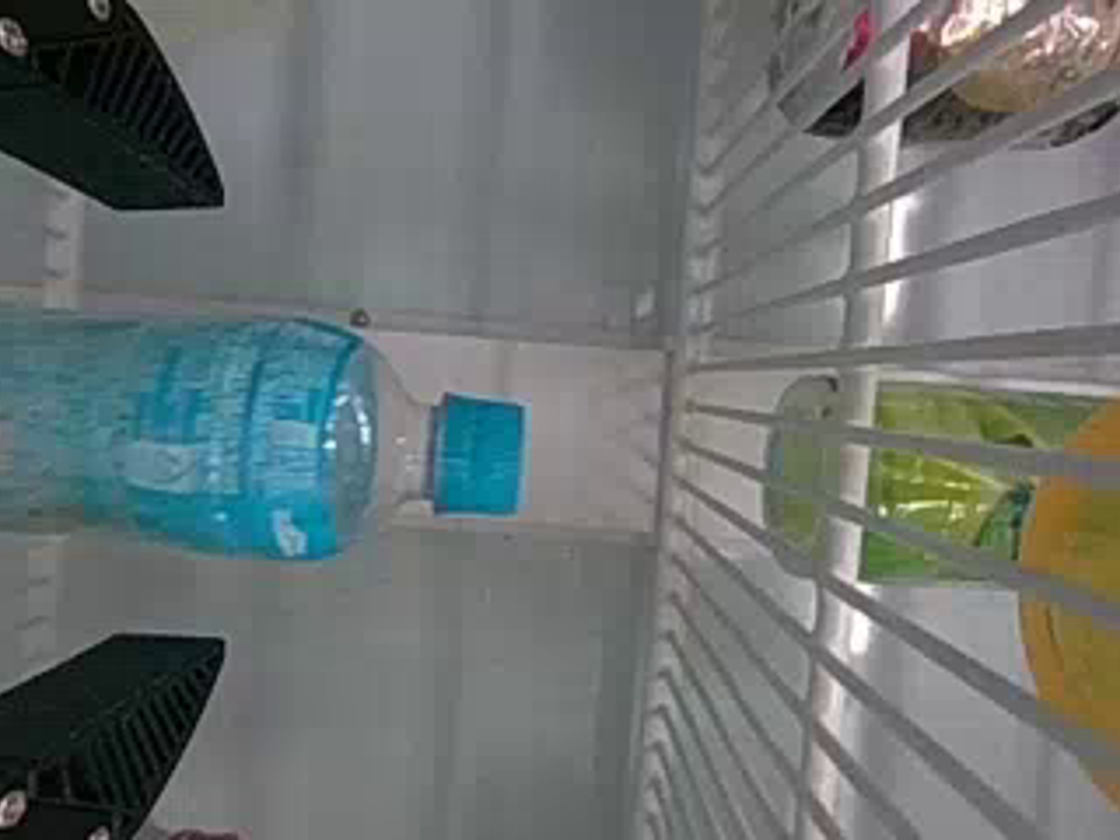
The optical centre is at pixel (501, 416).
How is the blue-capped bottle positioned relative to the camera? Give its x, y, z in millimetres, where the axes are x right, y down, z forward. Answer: (-61, 5, 174)
